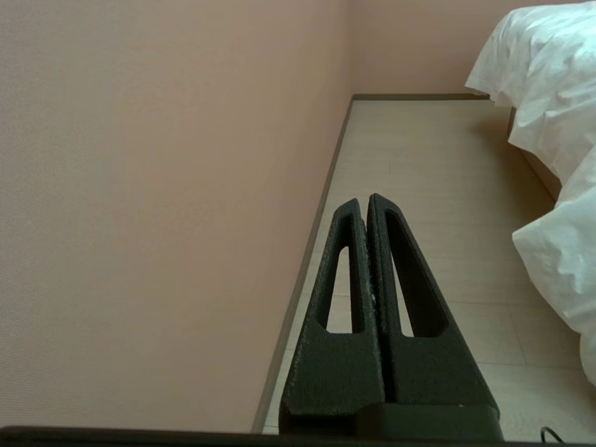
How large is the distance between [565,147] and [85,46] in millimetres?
872

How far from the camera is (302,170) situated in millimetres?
1170

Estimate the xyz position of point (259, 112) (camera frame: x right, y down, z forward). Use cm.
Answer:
(-7.0, -20.8, 76.7)

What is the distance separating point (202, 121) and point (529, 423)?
80.2cm

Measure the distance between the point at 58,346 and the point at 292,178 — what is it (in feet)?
2.577

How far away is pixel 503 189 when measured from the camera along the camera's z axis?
157.6 cm

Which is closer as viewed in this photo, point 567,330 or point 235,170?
point 235,170

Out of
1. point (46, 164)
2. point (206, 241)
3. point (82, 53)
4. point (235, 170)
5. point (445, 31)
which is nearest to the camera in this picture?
point (46, 164)

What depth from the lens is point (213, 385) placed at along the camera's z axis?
591 millimetres

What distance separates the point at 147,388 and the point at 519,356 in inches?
31.86

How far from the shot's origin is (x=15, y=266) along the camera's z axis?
0.275 meters

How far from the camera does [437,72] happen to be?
2.697 metres

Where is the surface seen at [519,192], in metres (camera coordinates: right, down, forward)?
(0.889, -0.124, 1.545)

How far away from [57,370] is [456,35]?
2.863 metres

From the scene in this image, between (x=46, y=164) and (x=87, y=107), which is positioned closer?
(x=46, y=164)

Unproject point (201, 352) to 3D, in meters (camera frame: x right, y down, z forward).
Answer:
(-0.128, 0.173, 0.552)

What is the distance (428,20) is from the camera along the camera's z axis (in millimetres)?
2518

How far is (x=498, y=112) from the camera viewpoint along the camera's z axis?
95.61 inches

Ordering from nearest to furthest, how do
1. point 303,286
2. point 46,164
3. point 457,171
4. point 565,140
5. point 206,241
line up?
point 46,164 < point 206,241 < point 565,140 < point 303,286 < point 457,171

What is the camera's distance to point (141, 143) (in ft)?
1.332

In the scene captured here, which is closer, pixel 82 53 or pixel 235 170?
pixel 82 53

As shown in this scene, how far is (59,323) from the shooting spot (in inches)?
12.25

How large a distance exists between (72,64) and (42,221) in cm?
12.0
